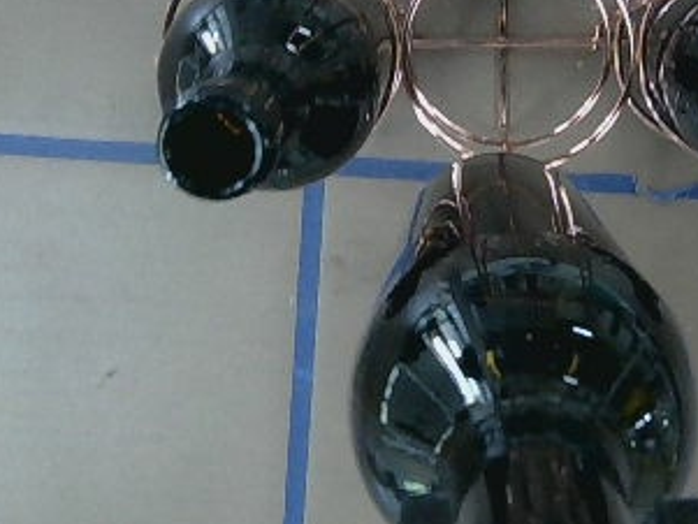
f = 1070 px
**the depth at pixel <643, 430>?**
approximately 194 mm

**In terms of depth, which comes first from the camera: pixel <687, 24> or pixel <147, 474>?**
pixel <687, 24>

**What's farther from the viewpoint: pixel <223, 28> or pixel <599, 267>?**
pixel <223, 28>

**Please verify whether the lens is less than 1000 mm from pixel <659, 137>. Write 1 for yes and 0 for no.**
1

**Give me the depth of pixel <54, 256>.**
approximately 532 mm

**how far is it pixel <223, 28> to pixel <659, 137>**
approximately 246 mm

